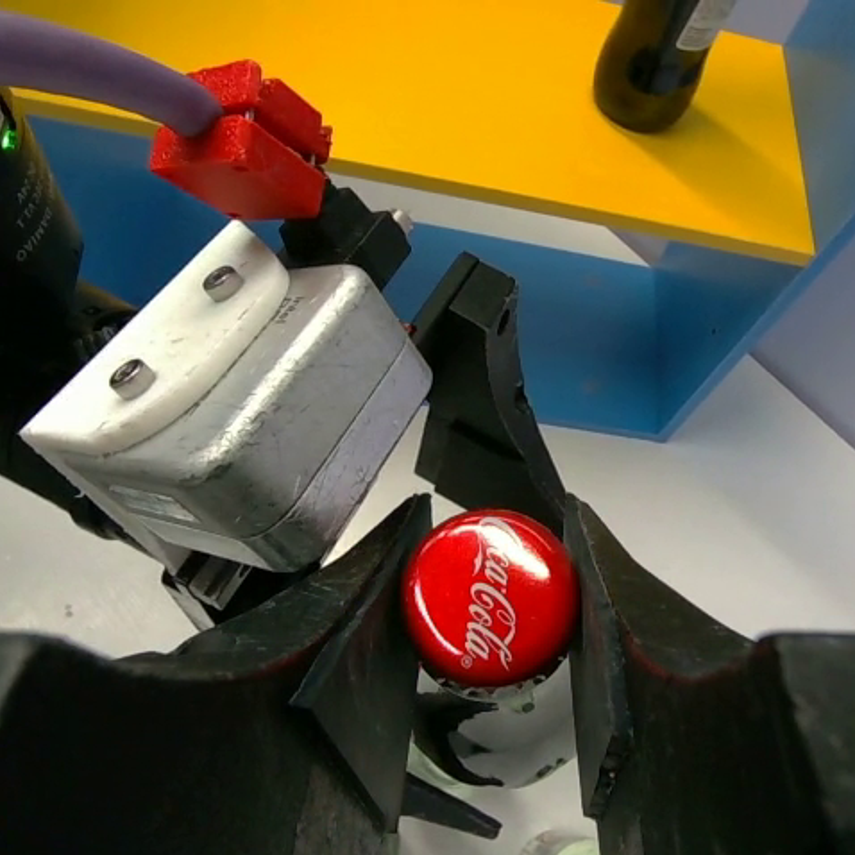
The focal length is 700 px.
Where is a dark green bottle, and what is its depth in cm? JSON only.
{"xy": [648, 70], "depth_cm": 41.0}
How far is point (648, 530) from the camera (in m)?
0.63
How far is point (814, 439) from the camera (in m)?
0.71
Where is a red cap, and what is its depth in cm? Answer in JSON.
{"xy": [517, 598], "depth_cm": 9.0}
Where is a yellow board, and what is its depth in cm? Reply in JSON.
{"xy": [449, 97], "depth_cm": 42.3}
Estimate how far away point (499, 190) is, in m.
0.40
